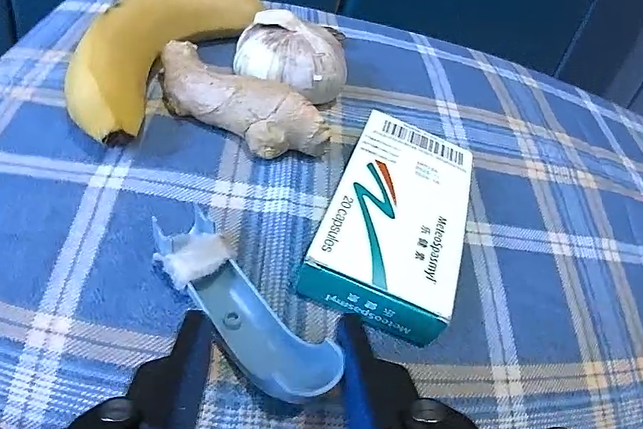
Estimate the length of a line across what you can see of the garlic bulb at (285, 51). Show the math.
Real size ≈ 5.4 cm
Opposite edges: (241, 34), (347, 75)
Apparent size = sqrt((347 - 241)^2 + (75 - 34)^2) = 114 px
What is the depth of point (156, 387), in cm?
8.5
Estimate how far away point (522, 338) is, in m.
0.15
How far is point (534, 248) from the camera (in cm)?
17.9
